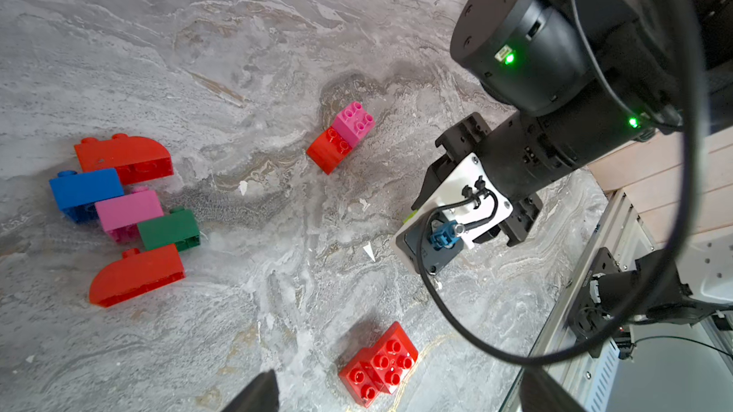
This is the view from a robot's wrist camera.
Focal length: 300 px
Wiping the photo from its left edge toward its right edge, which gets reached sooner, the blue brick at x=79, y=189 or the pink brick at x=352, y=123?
the blue brick
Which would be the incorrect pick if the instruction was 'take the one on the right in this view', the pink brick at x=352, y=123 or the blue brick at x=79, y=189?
the blue brick
